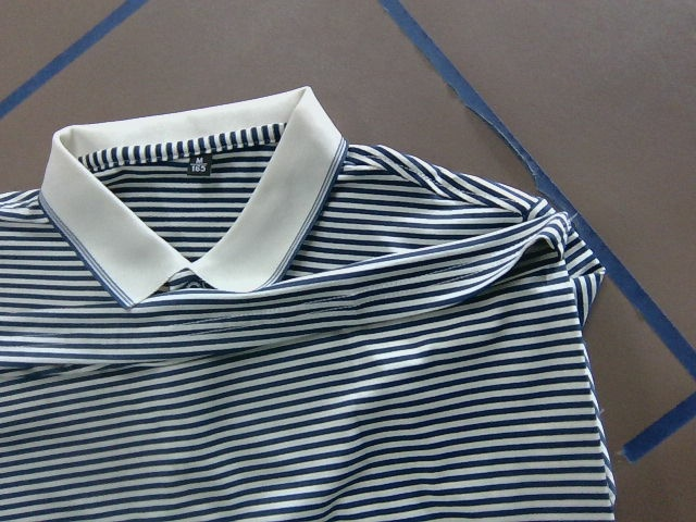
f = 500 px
Is the collar too broad to fit between fingers with a 5 cm opening?
Answer: yes
Which way along the image's horizontal axis does the collar need to go to meet the shirt near (269, 320)? Reply with left or right.
Answer: right
